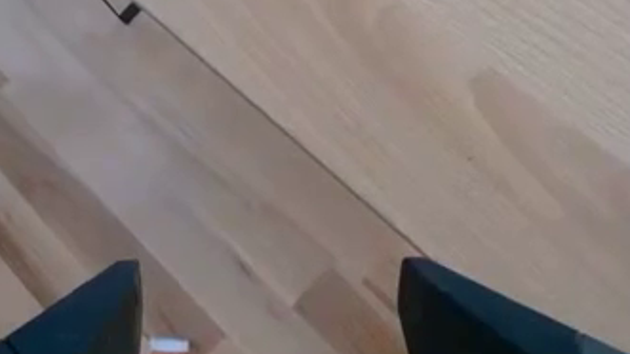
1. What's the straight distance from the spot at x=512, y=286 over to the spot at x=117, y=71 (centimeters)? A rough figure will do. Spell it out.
Thirty-four centimetres.
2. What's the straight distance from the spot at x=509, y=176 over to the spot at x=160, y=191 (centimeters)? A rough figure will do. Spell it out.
Twenty-six centimetres.
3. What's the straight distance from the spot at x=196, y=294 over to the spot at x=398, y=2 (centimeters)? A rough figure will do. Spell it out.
Twenty-four centimetres.
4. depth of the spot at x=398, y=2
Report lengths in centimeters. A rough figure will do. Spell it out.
Thirty centimetres.
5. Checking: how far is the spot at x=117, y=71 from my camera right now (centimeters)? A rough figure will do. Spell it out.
Forty-seven centimetres.
